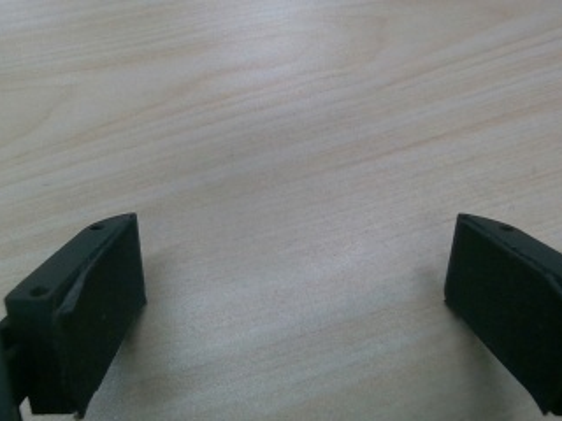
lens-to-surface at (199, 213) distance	11.5 cm
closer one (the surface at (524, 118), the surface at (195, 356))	the surface at (195, 356)
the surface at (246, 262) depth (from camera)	10.9 cm
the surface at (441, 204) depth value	12.2 cm
